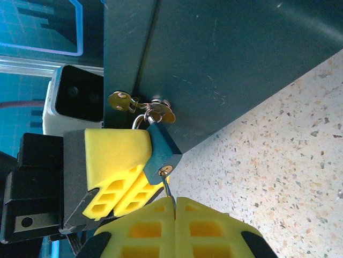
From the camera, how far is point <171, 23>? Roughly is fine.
Around 0.07 metres.

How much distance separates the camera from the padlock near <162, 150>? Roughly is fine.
Around 0.11 metres.

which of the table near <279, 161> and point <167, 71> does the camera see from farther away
The table near <279, 161>.

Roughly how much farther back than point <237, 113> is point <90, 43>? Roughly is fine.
Around 0.57 metres.

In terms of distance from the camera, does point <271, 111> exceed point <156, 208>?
Yes.

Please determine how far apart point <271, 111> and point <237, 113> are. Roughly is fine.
Around 0.04 metres.

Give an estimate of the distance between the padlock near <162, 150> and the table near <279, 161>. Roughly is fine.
Around 0.09 metres.

